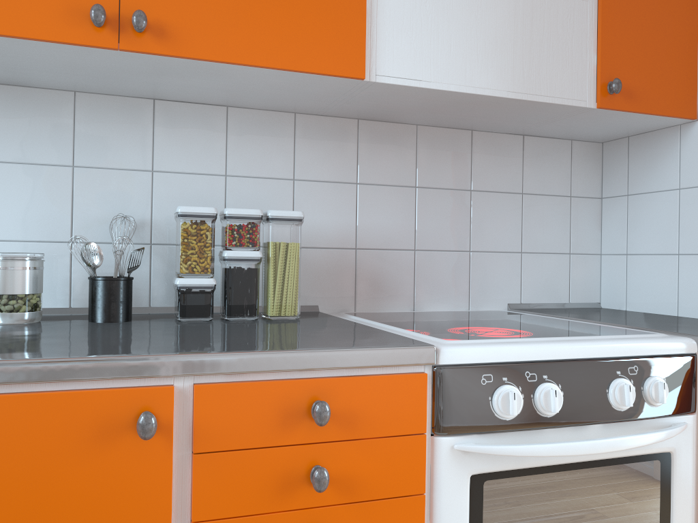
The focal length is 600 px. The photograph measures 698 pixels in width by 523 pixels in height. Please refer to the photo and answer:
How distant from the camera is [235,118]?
1611 millimetres

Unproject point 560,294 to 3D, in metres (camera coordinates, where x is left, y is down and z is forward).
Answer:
(-0.74, 0.13, 1.95)

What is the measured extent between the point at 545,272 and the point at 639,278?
272 millimetres

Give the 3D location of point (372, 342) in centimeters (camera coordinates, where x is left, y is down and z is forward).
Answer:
(-7, 16, 107)

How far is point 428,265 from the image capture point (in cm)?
180

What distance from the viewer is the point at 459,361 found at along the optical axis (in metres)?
1.07

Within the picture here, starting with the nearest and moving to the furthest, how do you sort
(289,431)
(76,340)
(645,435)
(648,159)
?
(289,431), (76,340), (645,435), (648,159)

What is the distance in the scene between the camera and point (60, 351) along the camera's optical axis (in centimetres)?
91

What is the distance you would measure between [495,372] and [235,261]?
63 centimetres

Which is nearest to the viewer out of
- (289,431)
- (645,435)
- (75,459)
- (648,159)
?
(75,459)

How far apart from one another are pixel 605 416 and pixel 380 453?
461mm

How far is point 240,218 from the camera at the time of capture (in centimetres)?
140

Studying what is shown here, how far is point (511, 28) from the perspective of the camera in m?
1.48

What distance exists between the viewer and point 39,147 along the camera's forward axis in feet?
4.78

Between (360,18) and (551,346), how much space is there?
2.65 feet

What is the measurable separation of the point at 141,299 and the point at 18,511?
74cm

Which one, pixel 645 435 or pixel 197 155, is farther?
pixel 197 155

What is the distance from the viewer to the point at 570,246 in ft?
6.45

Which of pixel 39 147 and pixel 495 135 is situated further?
pixel 495 135

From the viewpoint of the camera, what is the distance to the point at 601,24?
5.11ft

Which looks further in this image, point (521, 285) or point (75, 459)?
point (521, 285)

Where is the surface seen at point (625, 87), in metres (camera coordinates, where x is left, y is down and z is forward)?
(-0.77, -0.44, 1.58)

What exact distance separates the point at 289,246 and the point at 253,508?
65 cm
